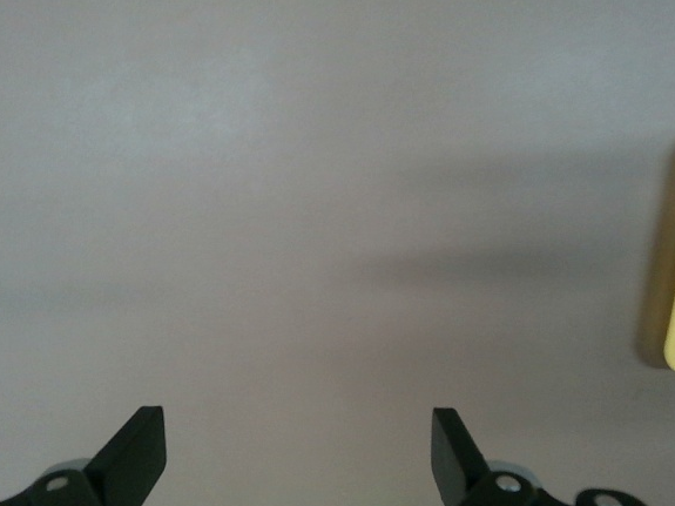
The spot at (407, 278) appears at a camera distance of 19.1 in.
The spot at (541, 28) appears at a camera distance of 16.8 in.
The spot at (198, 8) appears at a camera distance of 17.0 in.
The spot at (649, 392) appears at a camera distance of 19.8 in.
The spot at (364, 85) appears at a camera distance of 17.4 in.
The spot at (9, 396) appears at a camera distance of 21.1 in.
